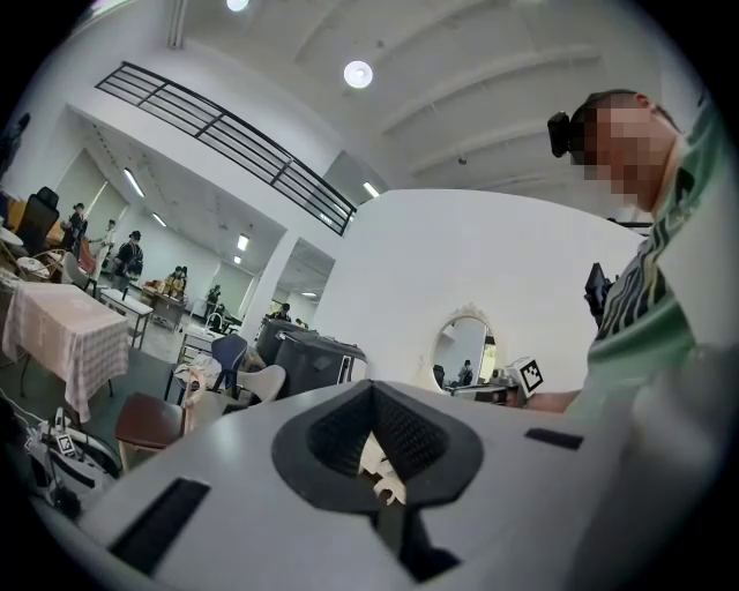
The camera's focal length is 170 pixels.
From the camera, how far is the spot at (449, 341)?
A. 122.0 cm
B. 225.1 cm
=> A
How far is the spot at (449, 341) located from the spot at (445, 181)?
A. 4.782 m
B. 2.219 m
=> A
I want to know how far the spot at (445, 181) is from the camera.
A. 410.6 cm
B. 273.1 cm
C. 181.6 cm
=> A
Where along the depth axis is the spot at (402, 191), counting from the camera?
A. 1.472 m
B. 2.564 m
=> B
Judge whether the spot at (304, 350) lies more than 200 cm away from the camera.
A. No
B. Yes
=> A
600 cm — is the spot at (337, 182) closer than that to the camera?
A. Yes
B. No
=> A
